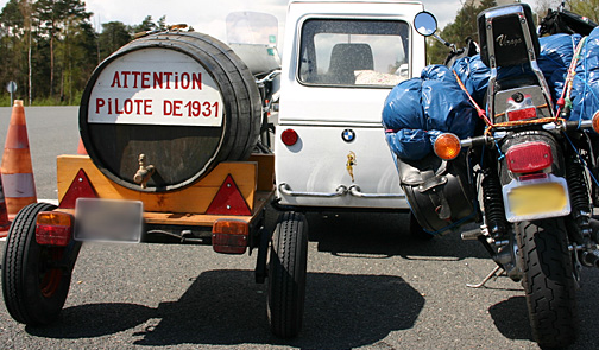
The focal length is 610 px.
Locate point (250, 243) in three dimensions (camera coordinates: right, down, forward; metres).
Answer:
(-0.26, 0.37, 3.28)

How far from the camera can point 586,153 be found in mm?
3262

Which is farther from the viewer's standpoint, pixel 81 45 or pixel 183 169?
pixel 81 45

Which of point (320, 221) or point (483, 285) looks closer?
point (483, 285)

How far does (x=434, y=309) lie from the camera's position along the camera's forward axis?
12.3 feet

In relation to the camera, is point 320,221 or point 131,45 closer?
point 131,45

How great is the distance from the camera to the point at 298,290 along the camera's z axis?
3137mm

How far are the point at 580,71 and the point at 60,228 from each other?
2.86 meters

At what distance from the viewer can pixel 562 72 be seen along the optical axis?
331cm

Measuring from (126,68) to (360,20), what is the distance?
2.56m

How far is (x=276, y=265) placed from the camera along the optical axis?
10.4 ft

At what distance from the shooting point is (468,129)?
325 centimetres

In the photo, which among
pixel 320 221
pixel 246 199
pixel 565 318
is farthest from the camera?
pixel 320 221

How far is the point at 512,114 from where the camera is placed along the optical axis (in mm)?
3083

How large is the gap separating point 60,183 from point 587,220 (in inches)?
114

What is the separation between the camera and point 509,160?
290 cm

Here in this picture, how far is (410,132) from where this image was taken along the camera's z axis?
329cm

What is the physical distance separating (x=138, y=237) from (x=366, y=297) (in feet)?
5.11

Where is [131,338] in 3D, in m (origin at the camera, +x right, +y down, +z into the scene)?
(-0.89, 0.87, 3.26)

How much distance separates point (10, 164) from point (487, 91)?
450 cm

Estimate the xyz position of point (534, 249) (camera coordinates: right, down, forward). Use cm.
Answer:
(113, 36, 287)

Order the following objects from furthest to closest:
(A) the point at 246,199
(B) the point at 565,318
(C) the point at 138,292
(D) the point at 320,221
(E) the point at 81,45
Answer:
(E) the point at 81,45
(D) the point at 320,221
(C) the point at 138,292
(A) the point at 246,199
(B) the point at 565,318

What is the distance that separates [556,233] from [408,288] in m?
1.47
